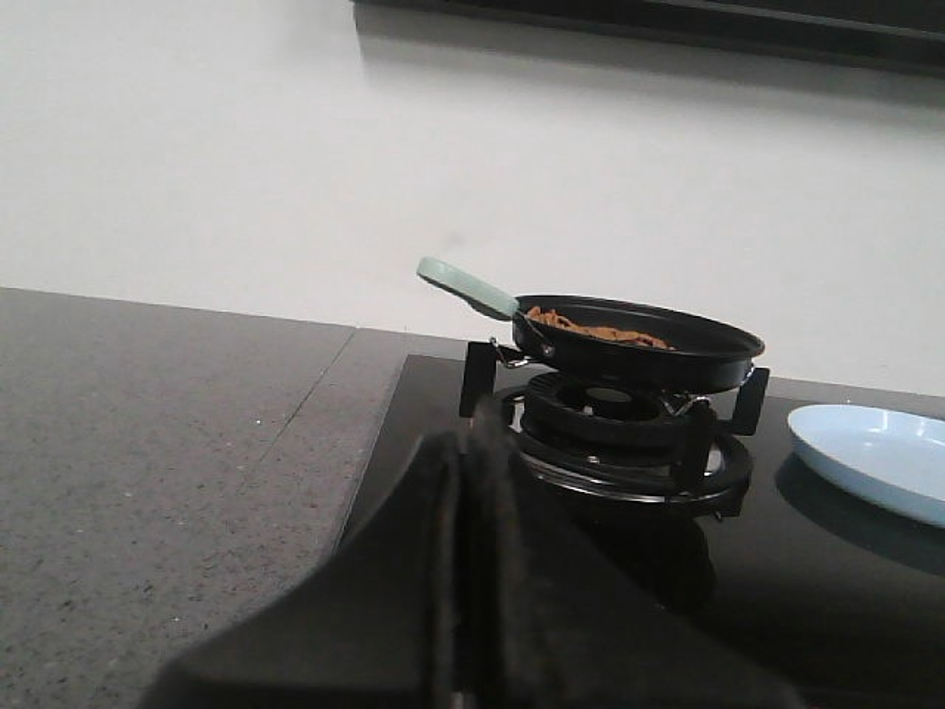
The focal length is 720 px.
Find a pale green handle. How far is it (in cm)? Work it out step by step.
Location: (483, 296)
Edge pixels: (418, 265), (513, 312)
Apparent size = sqrt((513 - 418)**2 + (312 - 265)**2) = 106 px
Physical size ~ 6.0 cm
Distance from the camera = focal length * physical size / apparent size = 720 * 6.0 / 106 = 40.8 cm
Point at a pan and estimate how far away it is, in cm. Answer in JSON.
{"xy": [706, 338], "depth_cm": 50.6}
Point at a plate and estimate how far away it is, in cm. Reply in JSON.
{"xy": [880, 454], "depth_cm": 51.3}
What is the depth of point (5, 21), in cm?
67.8
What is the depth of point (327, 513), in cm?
36.8
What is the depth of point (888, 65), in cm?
68.0
